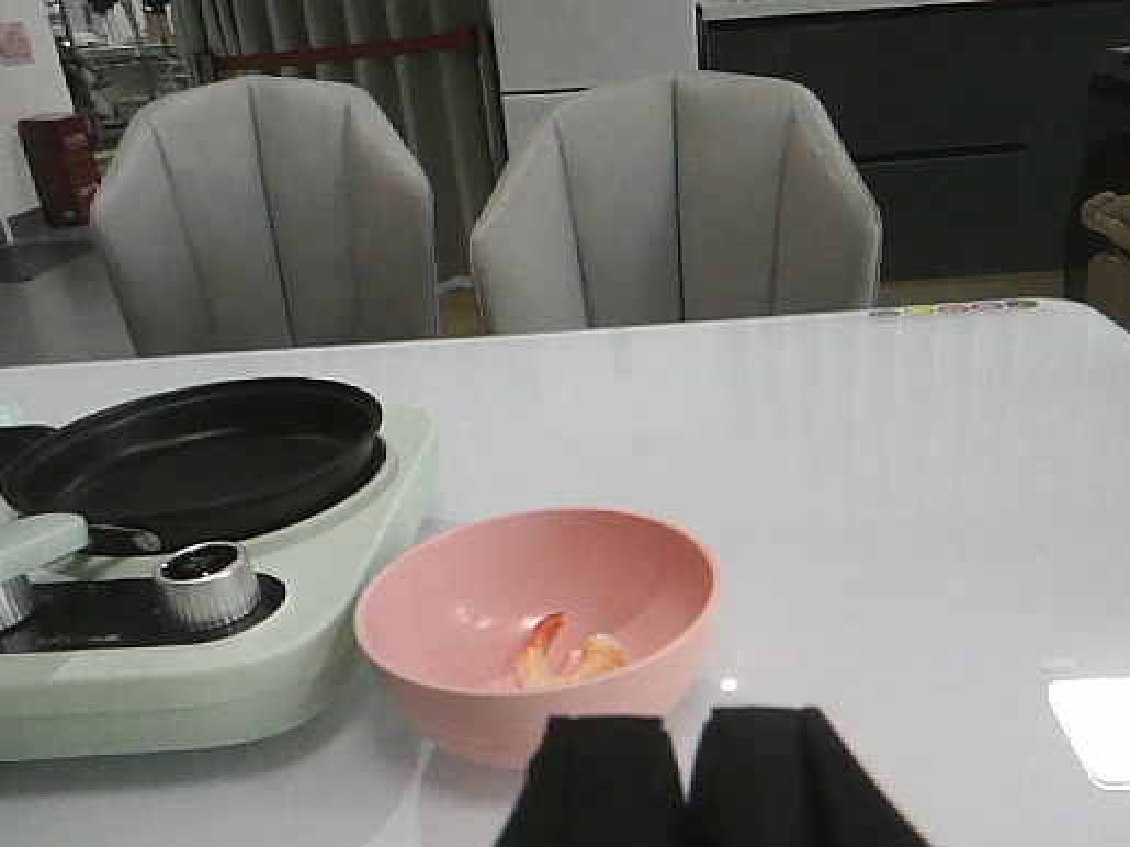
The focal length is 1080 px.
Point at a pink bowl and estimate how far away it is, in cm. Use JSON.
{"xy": [444, 615], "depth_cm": 43.3}
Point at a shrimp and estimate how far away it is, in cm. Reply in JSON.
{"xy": [602, 652], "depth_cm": 42.9}
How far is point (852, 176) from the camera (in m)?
1.211
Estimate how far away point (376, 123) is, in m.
1.672
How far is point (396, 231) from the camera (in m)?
1.657
